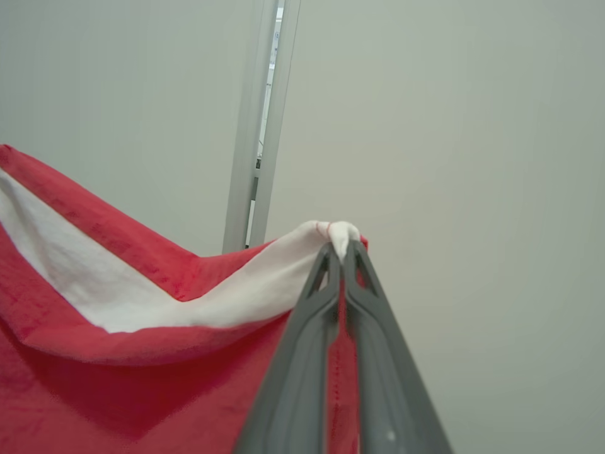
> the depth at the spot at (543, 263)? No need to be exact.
43 cm
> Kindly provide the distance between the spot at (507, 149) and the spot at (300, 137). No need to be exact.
33 cm
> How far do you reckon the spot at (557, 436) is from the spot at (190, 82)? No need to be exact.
86 cm
